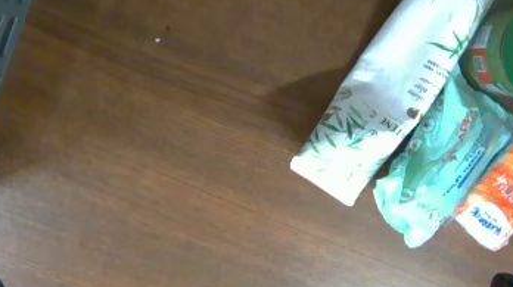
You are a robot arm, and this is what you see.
What does the blue-green packet near (x=465, y=133) measure lengthwise? Answer: 11.9 centimetres
How wide should I open the fingers to get around the blue-green packet near (x=465, y=133)? Answer: 5.7 centimetres
Compute the depth of the blue-green packet near (x=465, y=133) in camera coordinates. Answer: 32.9 centimetres
